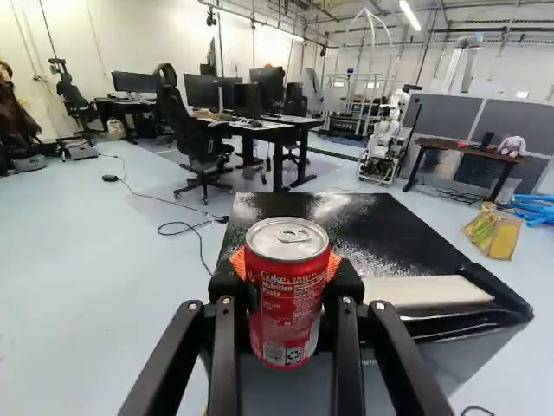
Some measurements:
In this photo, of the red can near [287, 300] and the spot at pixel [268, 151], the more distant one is the spot at pixel [268, 151].
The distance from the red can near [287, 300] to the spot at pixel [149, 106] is 523 cm.
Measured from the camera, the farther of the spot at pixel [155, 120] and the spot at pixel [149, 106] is the spot at pixel [155, 120].
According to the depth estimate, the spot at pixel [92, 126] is 465 cm from the camera.
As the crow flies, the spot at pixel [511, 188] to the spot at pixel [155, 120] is 645 cm.
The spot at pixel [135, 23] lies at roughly 420 cm from the camera.
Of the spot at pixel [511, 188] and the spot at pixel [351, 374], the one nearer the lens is the spot at pixel [351, 374].
